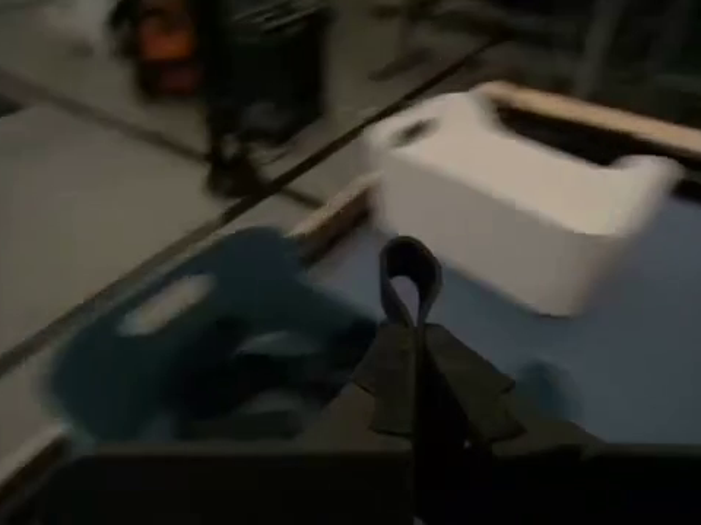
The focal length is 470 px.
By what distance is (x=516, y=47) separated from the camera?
3364mm

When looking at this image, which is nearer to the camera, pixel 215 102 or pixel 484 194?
pixel 484 194

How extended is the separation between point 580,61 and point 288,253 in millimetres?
2910

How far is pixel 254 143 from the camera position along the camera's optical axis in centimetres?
233.0

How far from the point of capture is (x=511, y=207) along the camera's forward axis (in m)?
0.294

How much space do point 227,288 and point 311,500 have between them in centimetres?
24.9

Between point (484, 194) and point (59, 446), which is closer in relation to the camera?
point (59, 446)

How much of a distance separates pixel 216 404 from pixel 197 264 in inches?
3.03

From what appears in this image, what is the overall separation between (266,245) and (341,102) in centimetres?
259.5

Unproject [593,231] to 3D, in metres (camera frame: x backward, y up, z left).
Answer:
(-0.268, 0.018, -0.143)

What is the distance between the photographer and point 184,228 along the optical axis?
5.996 feet

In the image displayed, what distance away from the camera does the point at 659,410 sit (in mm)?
269

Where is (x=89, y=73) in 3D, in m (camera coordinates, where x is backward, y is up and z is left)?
(-3.022, 1.175, 1.615)

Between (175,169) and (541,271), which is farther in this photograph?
(175,169)

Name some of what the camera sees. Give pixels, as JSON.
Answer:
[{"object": "small black band", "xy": [409, 280]}]

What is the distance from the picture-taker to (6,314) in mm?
1500

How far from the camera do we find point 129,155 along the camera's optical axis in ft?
7.409

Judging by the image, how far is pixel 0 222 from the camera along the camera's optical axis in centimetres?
185.8
